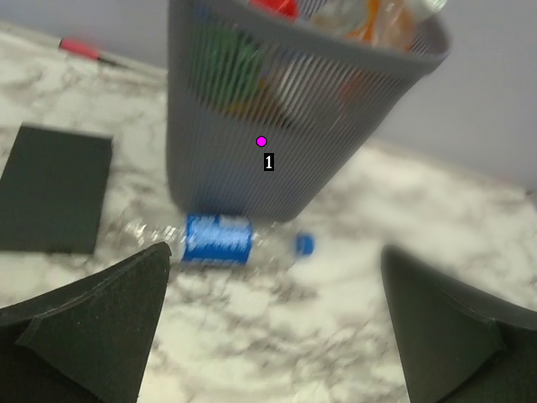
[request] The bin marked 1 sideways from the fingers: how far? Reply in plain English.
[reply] It comes to 0.021 meters to the left.
